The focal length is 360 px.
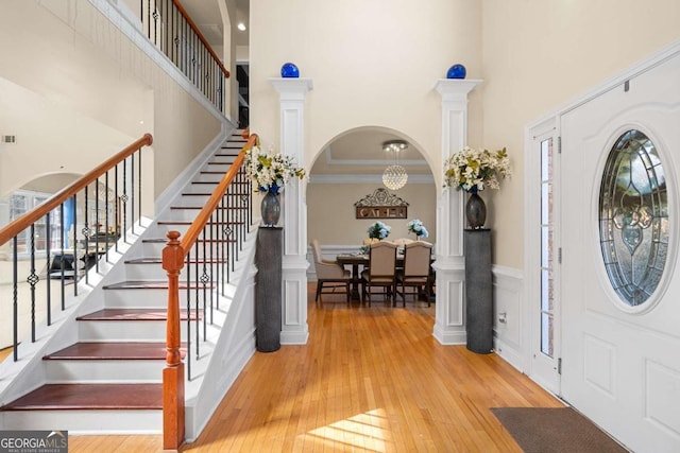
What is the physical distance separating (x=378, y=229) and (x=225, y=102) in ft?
12.3

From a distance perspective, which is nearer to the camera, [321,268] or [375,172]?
[321,268]

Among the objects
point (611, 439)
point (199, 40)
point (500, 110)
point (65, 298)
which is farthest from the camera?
point (199, 40)

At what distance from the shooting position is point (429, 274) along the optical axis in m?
5.97

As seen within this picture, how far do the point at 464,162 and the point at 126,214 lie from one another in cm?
355

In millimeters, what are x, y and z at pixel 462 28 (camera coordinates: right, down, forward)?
(1334, -2160, 3932)

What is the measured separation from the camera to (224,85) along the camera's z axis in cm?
682

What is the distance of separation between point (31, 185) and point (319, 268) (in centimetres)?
526

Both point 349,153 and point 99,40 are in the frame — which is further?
point 349,153

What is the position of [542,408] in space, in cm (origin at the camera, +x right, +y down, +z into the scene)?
(139, 126, 249)

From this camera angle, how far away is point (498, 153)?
3.43 meters

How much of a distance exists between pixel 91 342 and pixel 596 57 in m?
3.95

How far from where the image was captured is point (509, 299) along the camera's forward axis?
339 cm

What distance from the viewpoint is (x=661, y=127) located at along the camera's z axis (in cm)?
184

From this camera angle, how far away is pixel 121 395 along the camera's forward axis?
2.23 m

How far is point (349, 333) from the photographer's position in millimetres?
4309

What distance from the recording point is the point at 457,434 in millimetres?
2174

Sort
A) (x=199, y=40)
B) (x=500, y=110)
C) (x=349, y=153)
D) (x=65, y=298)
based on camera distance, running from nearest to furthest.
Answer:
(x=65, y=298) → (x=500, y=110) → (x=199, y=40) → (x=349, y=153)

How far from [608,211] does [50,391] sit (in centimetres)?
361

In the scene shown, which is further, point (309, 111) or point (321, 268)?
point (321, 268)

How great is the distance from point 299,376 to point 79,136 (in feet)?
14.5

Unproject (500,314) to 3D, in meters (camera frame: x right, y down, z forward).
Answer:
(1.57, 0.86, 3.54)

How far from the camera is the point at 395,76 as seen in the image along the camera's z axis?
392 cm
